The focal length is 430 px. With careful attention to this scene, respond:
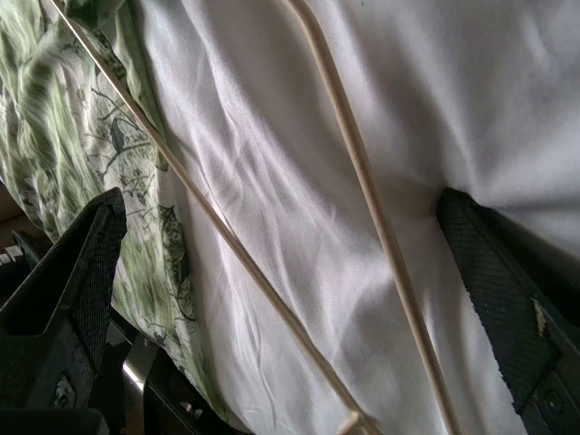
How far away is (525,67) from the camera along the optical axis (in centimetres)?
8.4

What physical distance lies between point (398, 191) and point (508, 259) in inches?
1.39

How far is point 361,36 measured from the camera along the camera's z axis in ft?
0.335

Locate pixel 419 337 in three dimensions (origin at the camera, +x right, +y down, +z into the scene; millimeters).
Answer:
(36, 34, 123)

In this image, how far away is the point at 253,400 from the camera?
260mm

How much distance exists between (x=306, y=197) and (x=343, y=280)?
3.0cm

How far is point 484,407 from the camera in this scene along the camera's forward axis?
0.124 meters

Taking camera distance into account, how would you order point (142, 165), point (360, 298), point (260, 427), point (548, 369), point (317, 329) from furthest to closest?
point (260, 427)
point (142, 165)
point (317, 329)
point (360, 298)
point (548, 369)

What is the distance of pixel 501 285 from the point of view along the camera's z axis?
8.7 centimetres

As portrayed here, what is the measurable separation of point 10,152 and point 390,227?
0.469m

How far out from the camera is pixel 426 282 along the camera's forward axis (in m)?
0.120

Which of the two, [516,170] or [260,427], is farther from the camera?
[260,427]

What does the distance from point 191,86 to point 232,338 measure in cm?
14.6

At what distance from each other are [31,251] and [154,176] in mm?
656

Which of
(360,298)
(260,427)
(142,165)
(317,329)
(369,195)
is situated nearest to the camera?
(369,195)

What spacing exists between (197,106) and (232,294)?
9.7cm

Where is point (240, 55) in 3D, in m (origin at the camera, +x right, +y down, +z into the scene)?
(-0.016, -0.051, 0.133)

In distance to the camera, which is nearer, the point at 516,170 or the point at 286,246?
the point at 516,170

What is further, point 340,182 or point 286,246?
point 286,246

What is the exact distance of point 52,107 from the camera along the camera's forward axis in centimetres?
29.9

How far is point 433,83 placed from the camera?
0.096 metres

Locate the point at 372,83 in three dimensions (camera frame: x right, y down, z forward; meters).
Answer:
(0.020, -0.032, 0.105)

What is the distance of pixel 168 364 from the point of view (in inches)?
19.06
